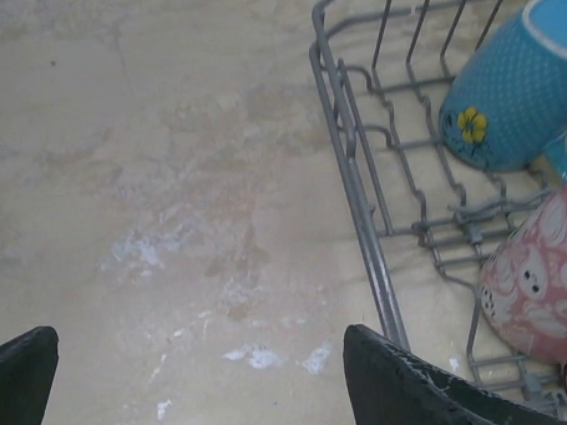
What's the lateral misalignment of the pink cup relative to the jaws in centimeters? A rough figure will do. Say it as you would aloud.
Seventeen centimetres right
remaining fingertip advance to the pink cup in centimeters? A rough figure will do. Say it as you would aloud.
Seven centimetres
